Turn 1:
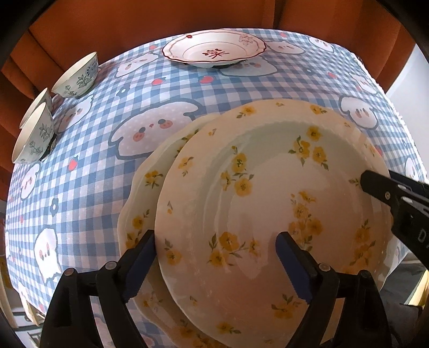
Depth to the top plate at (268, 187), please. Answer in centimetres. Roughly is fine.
Approximately 12 cm.

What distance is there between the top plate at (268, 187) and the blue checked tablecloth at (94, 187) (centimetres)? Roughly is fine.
I get 19 cm.

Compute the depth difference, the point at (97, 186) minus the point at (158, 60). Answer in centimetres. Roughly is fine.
My estimate is -8 cm.

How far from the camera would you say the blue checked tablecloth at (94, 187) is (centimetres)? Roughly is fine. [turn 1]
Looks like 16 cm.

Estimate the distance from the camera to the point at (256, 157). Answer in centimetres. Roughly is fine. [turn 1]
About 13 cm from the camera.

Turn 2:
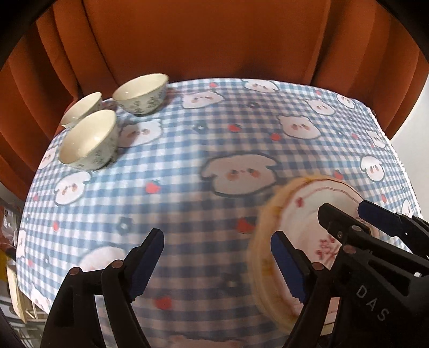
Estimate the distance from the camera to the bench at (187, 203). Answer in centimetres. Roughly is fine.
It's about 22 cm away.

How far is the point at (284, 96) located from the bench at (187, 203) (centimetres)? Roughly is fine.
Around 38 cm, point to point.

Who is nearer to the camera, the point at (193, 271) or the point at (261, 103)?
The point at (193, 271), by the look of it.

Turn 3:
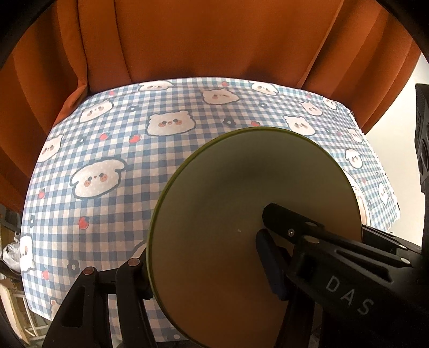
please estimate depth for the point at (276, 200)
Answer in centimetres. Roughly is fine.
Somewhere near 12 cm.

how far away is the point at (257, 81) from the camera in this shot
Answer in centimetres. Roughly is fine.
The point at (257, 81) sits about 47 cm away.

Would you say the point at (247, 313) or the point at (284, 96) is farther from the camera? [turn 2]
The point at (284, 96) is more distant.

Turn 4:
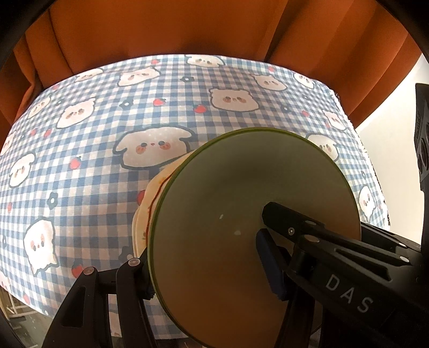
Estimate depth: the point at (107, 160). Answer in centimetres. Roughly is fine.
20 cm, roughly.

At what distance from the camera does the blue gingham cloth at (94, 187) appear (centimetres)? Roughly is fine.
Roughly 18 cm.

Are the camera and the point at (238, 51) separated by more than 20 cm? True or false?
true

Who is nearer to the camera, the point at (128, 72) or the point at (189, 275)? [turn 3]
I'd say the point at (189, 275).

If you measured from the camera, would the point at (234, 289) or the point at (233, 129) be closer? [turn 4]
The point at (234, 289) is closer to the camera.

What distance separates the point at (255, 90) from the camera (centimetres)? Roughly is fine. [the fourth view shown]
It's roughly 33 cm from the lens.

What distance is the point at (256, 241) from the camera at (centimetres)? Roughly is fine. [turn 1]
12 cm, roughly.

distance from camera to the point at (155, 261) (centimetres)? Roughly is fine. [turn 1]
Its depth is about 10 cm.

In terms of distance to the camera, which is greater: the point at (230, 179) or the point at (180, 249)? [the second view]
The point at (230, 179), by depth.

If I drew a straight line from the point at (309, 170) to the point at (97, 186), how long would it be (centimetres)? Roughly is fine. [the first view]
About 22 cm apart.

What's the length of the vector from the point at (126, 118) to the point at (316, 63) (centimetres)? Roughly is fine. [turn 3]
Around 66 cm.

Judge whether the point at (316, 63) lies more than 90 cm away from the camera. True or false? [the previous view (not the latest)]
false

